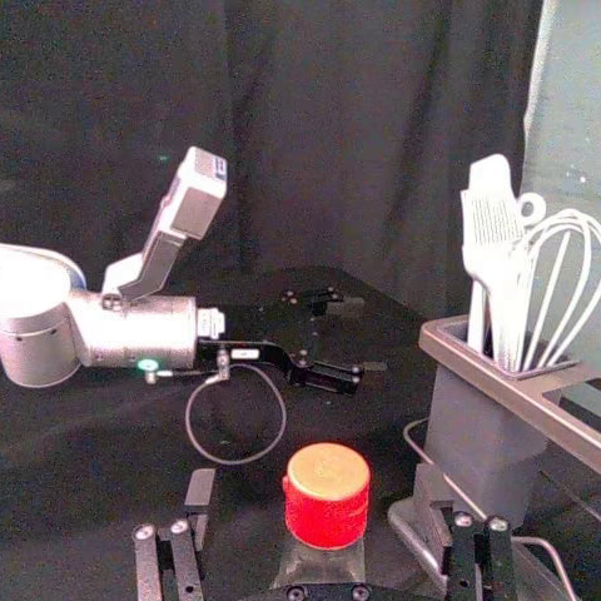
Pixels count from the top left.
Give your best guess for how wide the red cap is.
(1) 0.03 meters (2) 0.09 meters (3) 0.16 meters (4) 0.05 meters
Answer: 1
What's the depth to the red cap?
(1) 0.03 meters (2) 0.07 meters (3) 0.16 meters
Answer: 3
